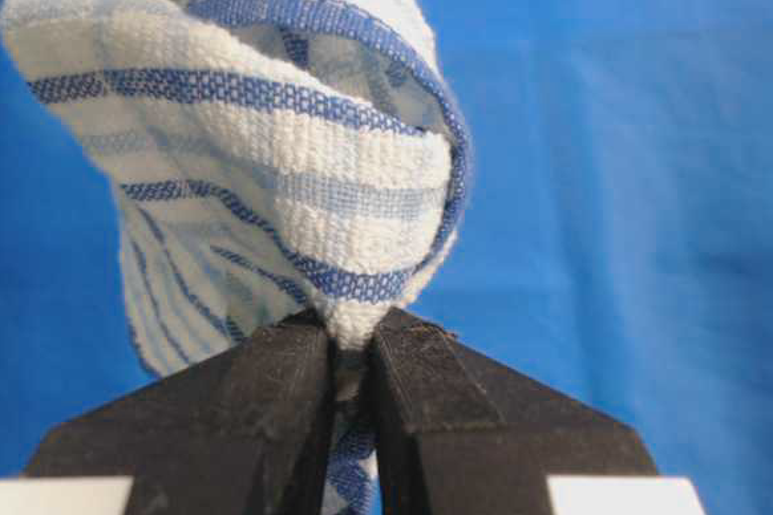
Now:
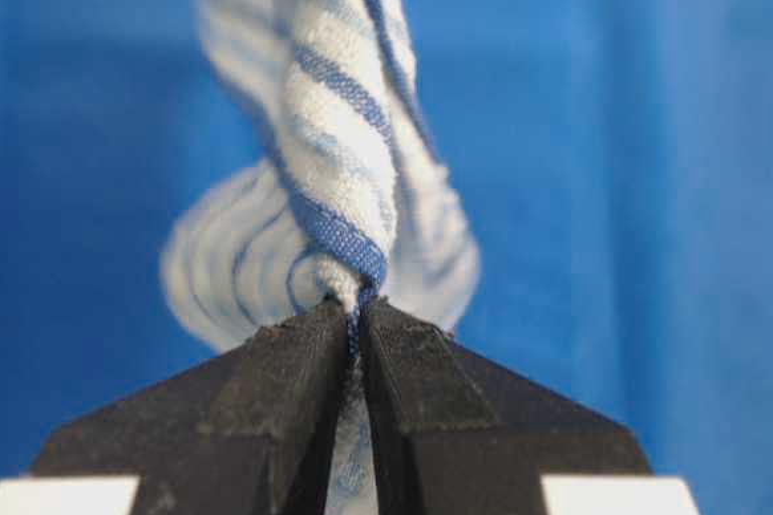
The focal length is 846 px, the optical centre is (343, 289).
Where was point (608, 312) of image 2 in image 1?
hidden
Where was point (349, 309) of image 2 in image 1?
moved
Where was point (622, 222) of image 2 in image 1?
hidden
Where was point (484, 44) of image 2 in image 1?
[484, 301]
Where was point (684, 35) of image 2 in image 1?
[631, 286]
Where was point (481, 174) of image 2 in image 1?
hidden
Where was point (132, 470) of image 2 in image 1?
on the gripper
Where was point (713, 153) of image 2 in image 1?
[660, 373]
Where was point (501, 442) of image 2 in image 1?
on the gripper
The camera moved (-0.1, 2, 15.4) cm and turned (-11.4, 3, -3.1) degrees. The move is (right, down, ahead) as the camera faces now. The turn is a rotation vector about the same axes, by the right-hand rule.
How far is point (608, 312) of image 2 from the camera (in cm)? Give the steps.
Match in image 1: hidden, so can't triangulate
Depth by eye ≈ 38.4 cm
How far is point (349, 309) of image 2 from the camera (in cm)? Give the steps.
Match in image 1: it moved, so can't triangulate
Depth by eye ≈ 15.1 cm
